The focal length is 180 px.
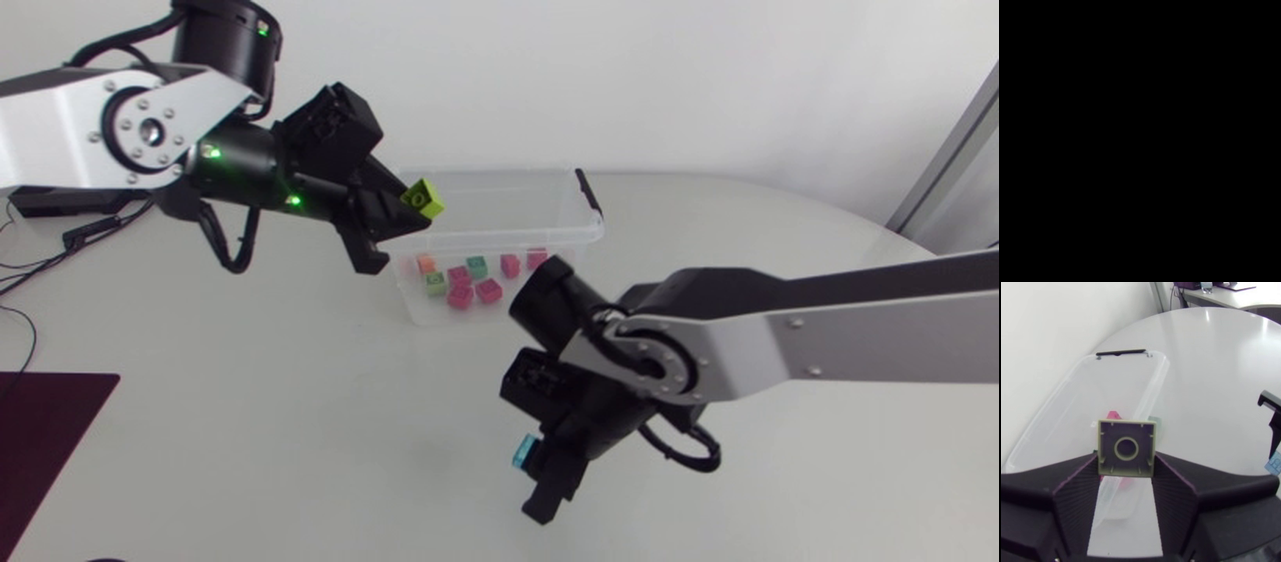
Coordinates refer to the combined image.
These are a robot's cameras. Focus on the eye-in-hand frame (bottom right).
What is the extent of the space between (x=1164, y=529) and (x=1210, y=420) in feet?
1.114

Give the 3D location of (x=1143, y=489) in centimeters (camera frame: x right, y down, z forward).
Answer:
(0.7, 13.2, 32.8)

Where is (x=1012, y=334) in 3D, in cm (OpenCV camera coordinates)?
(-40.8, -27.7, 40.5)

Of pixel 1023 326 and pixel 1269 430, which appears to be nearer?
pixel 1269 430

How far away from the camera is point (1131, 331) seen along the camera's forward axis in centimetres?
76.6

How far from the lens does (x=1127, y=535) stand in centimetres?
27.8

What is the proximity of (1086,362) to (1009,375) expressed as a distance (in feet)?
1.064

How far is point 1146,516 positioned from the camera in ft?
0.962

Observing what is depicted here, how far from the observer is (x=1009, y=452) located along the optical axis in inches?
19.17

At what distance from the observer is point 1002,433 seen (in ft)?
1.486

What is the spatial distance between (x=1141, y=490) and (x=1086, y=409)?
20.0 centimetres

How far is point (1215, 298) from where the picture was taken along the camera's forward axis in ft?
2.722

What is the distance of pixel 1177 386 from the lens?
0.467m

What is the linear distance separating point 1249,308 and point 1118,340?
2.568 ft

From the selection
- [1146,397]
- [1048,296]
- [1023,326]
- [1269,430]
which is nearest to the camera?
[1146,397]

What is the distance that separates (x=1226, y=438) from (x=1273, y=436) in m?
0.131

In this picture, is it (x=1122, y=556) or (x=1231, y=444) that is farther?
(x=1231, y=444)

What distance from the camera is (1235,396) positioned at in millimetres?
395

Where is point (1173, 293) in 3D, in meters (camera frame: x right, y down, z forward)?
(0.306, -1.084, 1.207)

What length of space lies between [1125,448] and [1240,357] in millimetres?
541

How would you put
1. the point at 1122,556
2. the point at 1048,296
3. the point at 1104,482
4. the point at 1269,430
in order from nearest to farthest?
the point at 1104,482 → the point at 1122,556 → the point at 1269,430 → the point at 1048,296

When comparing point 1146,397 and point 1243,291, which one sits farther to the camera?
point 1243,291

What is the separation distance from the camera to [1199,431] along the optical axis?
1.215 ft
